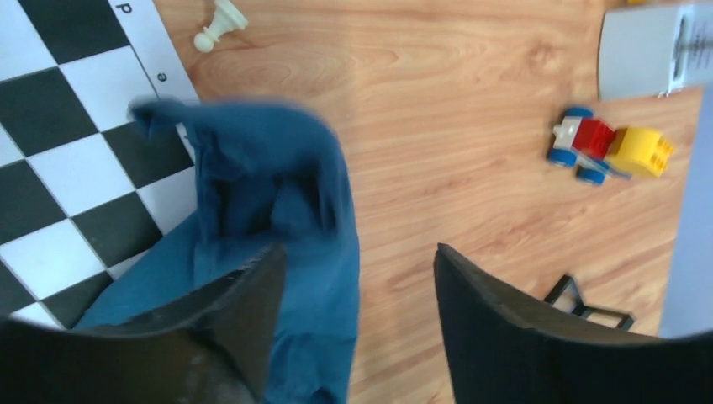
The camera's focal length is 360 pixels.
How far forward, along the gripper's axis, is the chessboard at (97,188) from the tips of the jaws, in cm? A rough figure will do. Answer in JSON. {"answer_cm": 6}
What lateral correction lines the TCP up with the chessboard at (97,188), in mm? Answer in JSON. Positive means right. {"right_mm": -154}
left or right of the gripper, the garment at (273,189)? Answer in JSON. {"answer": "left"}
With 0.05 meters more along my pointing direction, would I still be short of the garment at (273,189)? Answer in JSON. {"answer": true}
